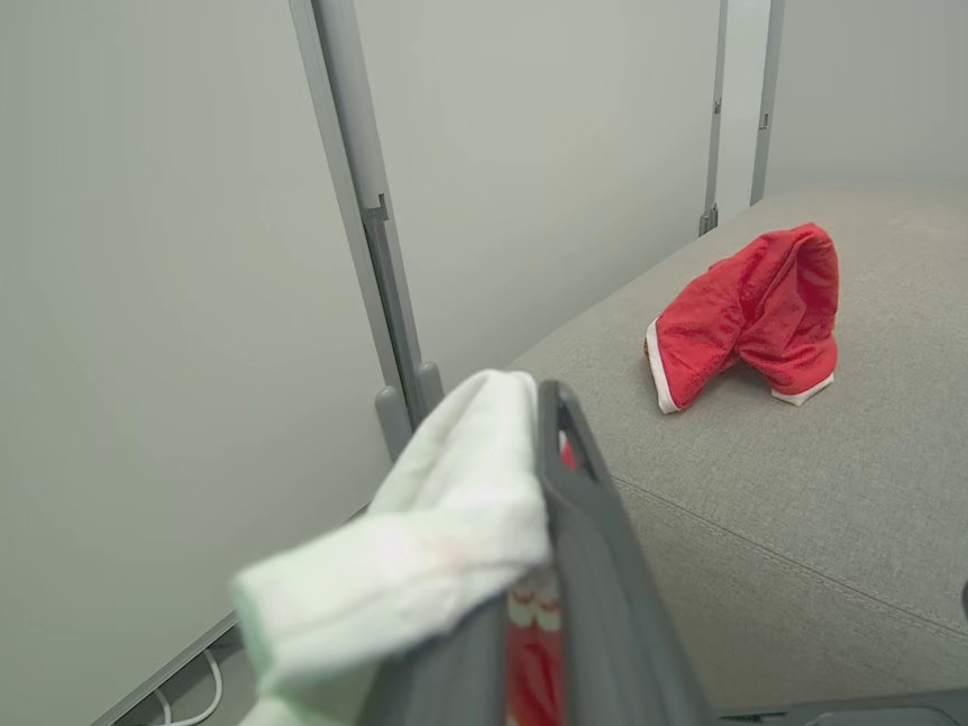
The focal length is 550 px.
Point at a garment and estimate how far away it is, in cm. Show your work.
Pixel: (754, 310)
Endpoints: (650, 324), (836, 312)
Span in the image = √((836 − 650)² + (324 − 312)²) = 186 px
Real span ≈ 16.3 cm
Distance from the camera = focal length × real span / span in the image = 550 × 16.3 / 186 = 48.2 cm
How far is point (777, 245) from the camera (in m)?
0.45
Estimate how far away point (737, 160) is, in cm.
146.3
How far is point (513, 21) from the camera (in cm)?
80.0
